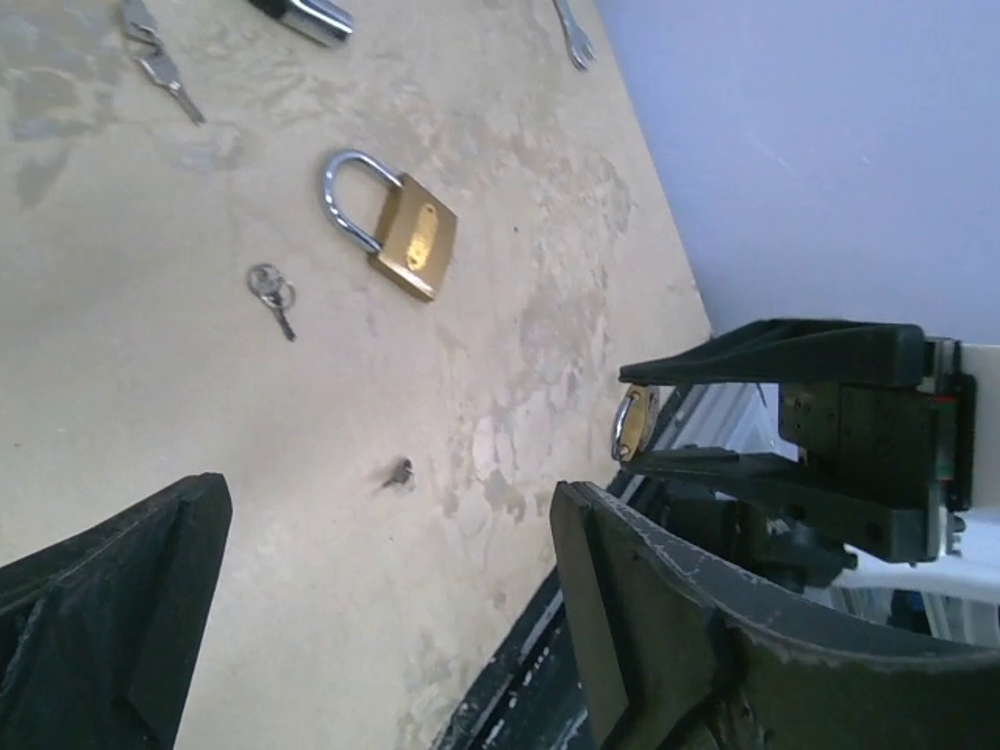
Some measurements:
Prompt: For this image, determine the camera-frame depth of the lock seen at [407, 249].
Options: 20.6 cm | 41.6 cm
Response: 41.6 cm

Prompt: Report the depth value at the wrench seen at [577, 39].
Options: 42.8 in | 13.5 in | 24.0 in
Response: 24.0 in

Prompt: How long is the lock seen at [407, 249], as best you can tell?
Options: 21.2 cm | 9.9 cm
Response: 9.9 cm

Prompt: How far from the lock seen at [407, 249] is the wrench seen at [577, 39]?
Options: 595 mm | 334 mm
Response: 334 mm

